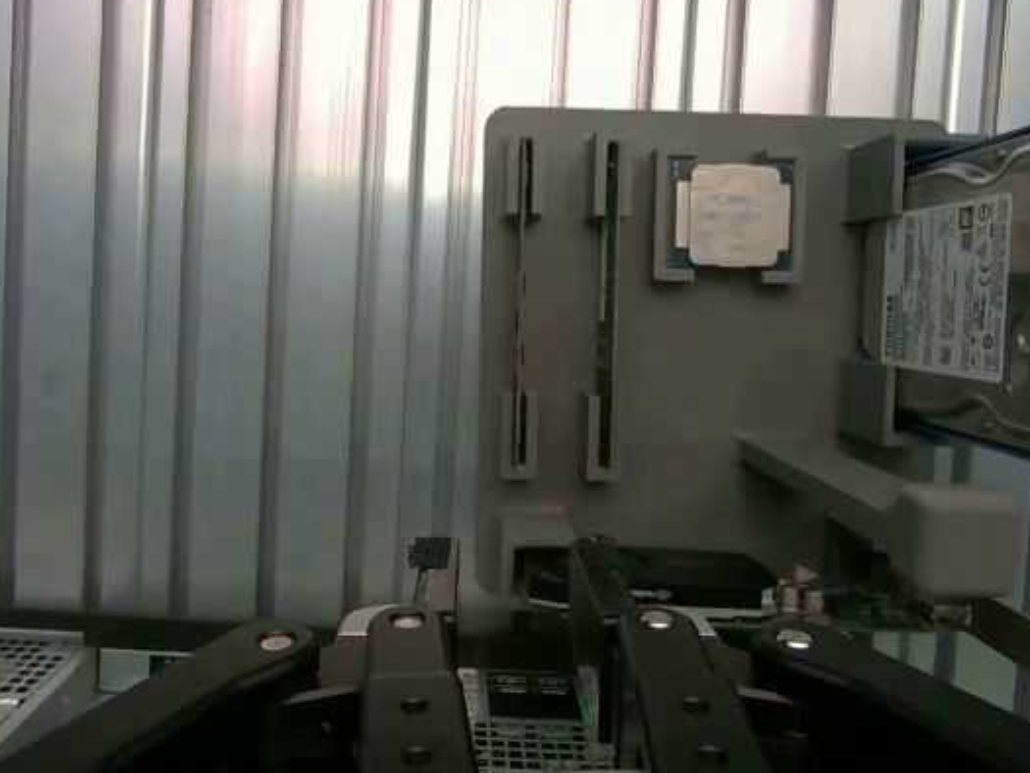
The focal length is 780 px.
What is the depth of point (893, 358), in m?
0.311
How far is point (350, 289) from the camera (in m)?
0.349
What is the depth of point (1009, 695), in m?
0.362
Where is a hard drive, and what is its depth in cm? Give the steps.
Position in the image: (985, 277)
Edges: (984, 142), (984, 442)
Size in pixels = 442 - 142 = 300 px
Actual size ≈ 10.4 cm
Depth = focal length * actual size / size in pixels = 780 * 10.4 / 300 = 27.0 cm
